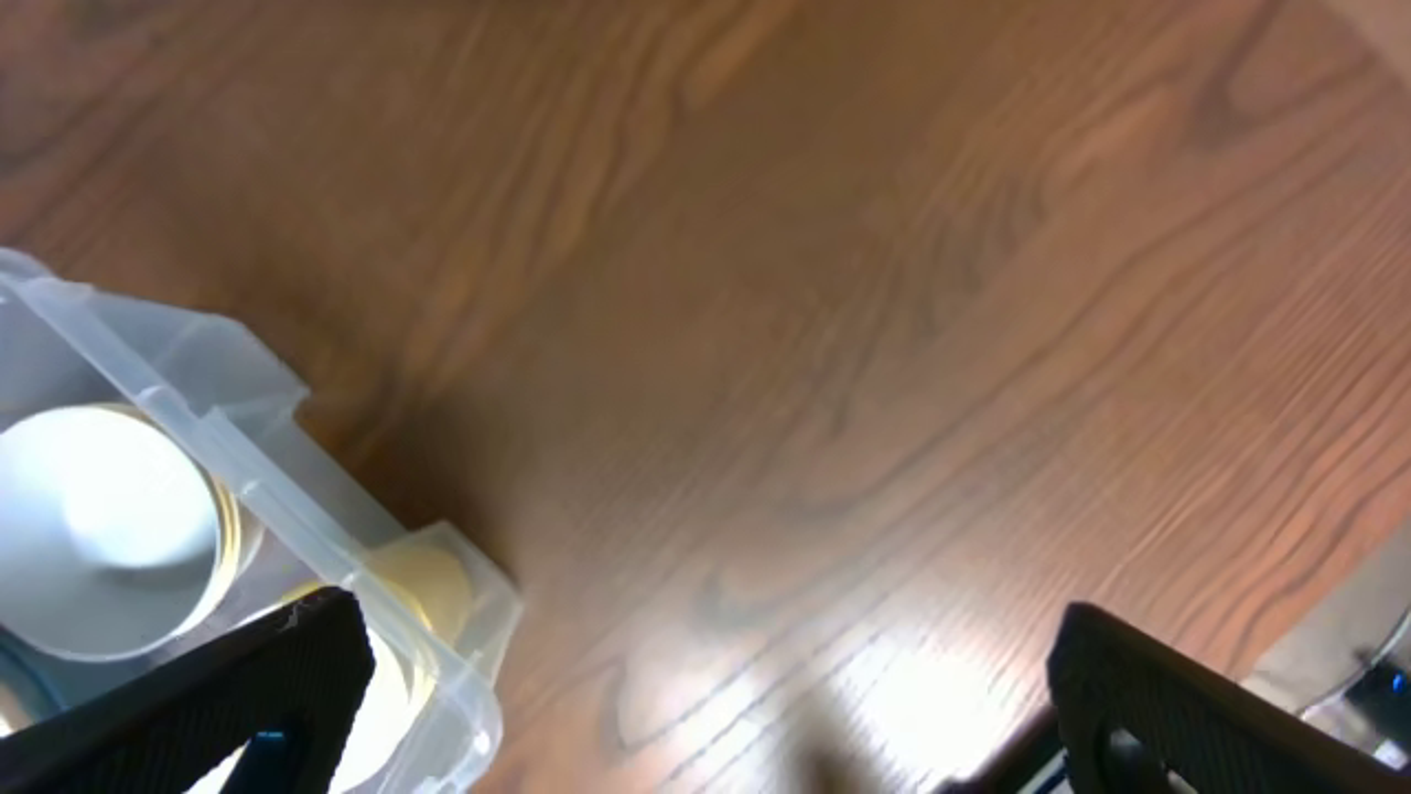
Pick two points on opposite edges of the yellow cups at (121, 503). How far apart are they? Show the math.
Actual span ≈ 12.1 cm
Edge pixels: (121, 406), (121, 660)
Apparent span = 660 - 406 = 254 px
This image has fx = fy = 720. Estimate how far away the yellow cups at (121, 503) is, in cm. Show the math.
Distance from the camera = focal length * actual span / apparent span = 720 * 12.1 / 254 = 34.3 cm
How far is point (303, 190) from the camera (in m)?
0.388
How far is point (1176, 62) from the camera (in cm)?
37.7
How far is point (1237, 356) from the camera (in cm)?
39.1
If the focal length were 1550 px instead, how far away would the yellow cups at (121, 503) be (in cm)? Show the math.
Distance from the camera = focal length * actual span / apparent span = 1550 * 12.1 / 254 = 73.8 cm
